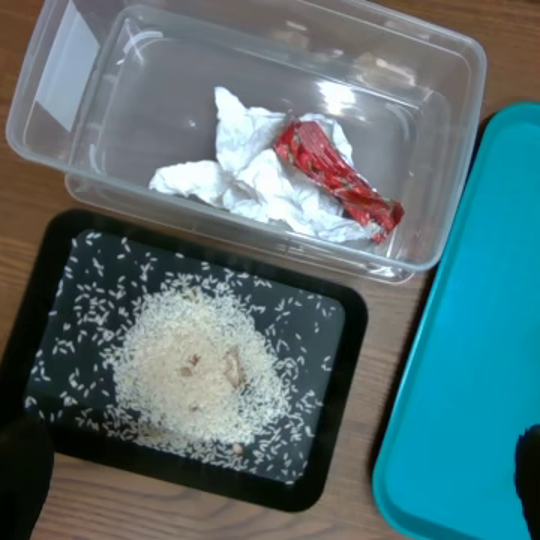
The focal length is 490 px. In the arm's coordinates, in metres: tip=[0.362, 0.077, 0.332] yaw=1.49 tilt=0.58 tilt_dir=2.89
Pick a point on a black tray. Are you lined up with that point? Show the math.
Black tray: at (80, 443)
Spot straight below the gripper: (242, 352)
Gap right in the image ~ -0.134 m
Gap up in the image ~ -0.076 m
Image right, in the arm's axes = (cos(yaw), sin(yaw)) = (cos(1.49), sin(1.49)) = (0.081, 0.997)
Image up, in the arm's axes = (-sin(yaw), cos(yaw)) = (-0.997, 0.081)
Move = gap right * image right + gap up * image up = -0.134 * (0.081, 0.997) + (-0.076) * (-0.997, 0.081) = (0.065, -0.140) m
Goal = tip + move = (0.362, 0.077) + (0.065, -0.140) = (0.427, -0.063) m
Length of the move = sqrt(0.065**2 + (-0.140)**2) = 0.154 m
Lined up (within 0.02 m)? 0.154 >= 0.02, so no
